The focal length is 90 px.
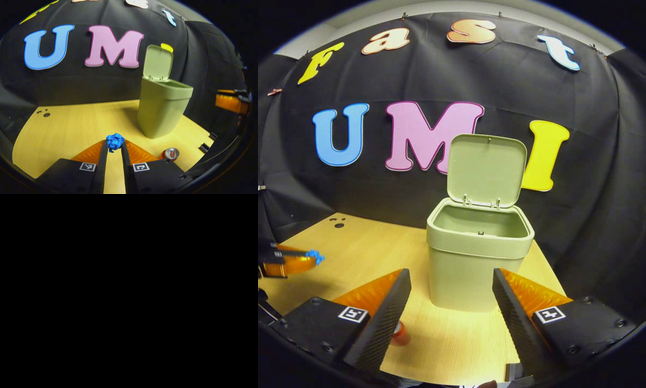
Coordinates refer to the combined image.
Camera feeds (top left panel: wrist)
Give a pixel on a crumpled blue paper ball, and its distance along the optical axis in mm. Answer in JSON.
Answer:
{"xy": [115, 140], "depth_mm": 122}

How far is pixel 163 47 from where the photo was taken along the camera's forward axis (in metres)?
0.610

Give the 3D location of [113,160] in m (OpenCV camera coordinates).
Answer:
(-0.042, 0.264, 0.250)

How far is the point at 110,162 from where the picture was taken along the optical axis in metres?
0.240

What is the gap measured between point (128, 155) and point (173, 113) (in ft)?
1.095

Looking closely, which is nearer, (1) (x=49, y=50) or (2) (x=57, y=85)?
(1) (x=49, y=50)

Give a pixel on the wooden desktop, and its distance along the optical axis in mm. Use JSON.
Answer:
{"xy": [67, 129], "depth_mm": 353}

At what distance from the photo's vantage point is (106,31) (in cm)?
37.9

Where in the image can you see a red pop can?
(172, 154)

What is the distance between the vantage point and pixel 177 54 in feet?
2.332

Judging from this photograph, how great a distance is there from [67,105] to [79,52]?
423 mm

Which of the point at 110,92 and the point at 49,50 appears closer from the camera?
the point at 49,50

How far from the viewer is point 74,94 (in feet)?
1.722

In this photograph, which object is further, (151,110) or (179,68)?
(179,68)

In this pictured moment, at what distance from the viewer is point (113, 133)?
39.6 cm

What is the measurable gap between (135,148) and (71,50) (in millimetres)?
544

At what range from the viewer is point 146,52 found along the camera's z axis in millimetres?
387

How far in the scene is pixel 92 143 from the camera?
31.9 cm

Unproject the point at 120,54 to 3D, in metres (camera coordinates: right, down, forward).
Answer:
(-0.043, -0.298, 0.506)

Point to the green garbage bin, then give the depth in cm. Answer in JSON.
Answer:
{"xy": [162, 108], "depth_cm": 33.0}

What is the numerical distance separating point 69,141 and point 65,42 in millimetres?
563
